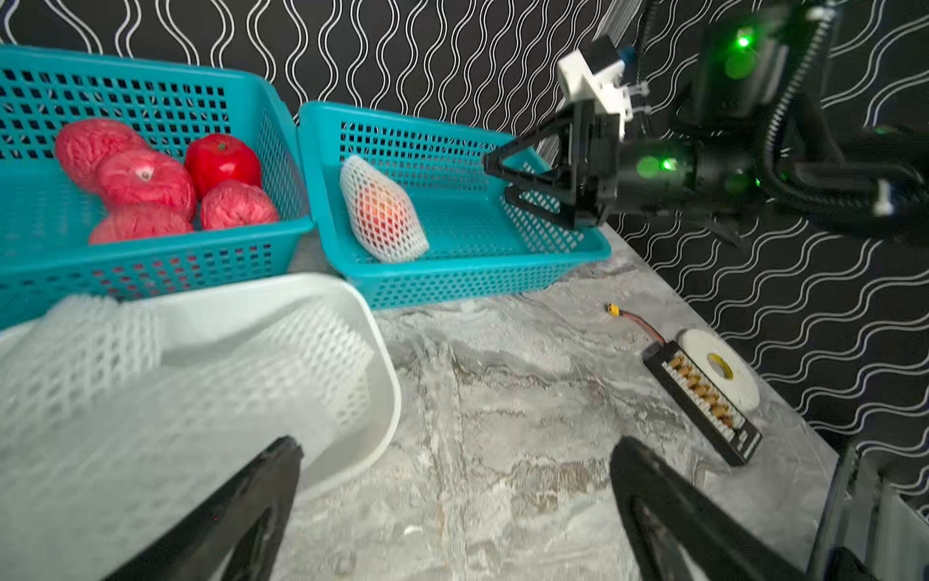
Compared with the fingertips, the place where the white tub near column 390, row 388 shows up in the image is higher.
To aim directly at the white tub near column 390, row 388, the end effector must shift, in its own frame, down.
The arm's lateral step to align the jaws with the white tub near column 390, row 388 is 0.05 meters left.
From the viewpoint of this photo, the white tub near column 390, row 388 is 0.26 meters away.
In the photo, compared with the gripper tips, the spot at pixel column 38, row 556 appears lower.
